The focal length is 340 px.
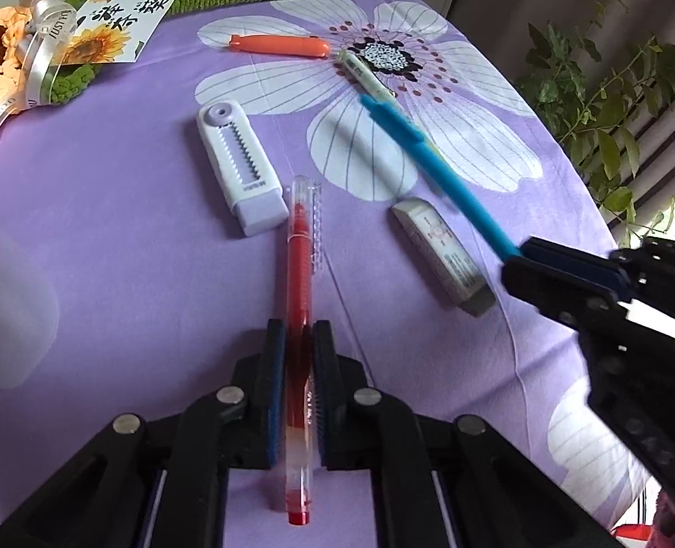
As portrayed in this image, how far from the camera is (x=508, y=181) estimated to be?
0.594 ft

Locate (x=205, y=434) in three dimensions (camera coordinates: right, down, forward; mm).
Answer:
(-28, 36, 65)

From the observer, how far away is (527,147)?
7.77 inches

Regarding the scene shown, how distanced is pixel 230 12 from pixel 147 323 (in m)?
0.248

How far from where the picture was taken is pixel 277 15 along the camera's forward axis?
20.8 cm

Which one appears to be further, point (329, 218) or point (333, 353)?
point (329, 218)

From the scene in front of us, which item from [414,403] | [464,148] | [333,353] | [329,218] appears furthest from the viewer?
[464,148]

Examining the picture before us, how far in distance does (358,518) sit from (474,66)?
0.306 metres

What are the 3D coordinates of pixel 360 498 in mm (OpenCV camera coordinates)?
(11, 89, 112)

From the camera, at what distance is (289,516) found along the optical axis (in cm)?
10.0

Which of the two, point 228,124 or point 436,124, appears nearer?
point 228,124

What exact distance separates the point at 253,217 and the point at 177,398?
8.0 cm

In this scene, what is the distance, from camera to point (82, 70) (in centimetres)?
13.5

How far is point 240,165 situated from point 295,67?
99 millimetres

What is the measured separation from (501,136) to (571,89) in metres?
0.292

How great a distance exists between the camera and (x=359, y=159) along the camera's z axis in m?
0.167

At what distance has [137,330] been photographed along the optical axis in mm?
120

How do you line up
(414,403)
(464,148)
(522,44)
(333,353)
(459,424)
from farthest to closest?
(522,44)
(464,148)
(414,403)
(333,353)
(459,424)

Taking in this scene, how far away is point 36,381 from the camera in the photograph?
0.100m

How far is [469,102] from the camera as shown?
202 millimetres

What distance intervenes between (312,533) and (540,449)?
0.113 m

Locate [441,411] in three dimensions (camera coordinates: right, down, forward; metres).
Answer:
(0.045, 0.058, 0.130)
